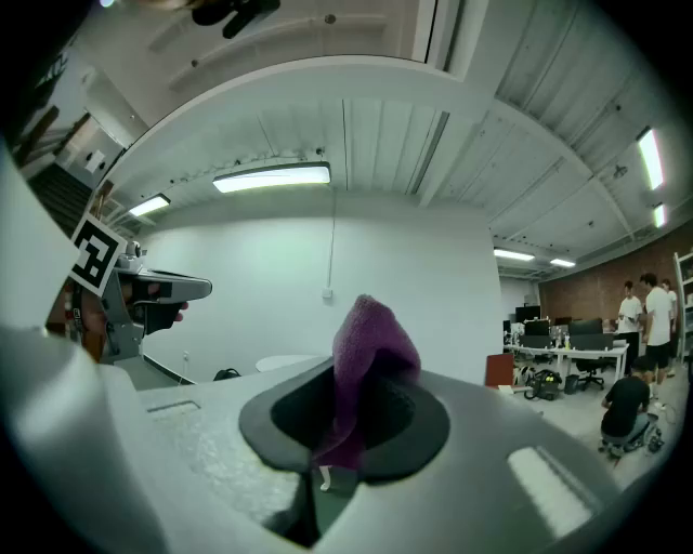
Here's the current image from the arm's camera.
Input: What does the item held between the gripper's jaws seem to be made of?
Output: Soft, fuzzy fabric
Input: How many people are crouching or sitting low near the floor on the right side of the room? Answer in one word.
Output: One
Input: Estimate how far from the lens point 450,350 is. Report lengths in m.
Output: 1.32 m
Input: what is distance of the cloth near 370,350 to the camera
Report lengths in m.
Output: 0.08 m
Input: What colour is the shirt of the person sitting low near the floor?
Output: The shirt is black.
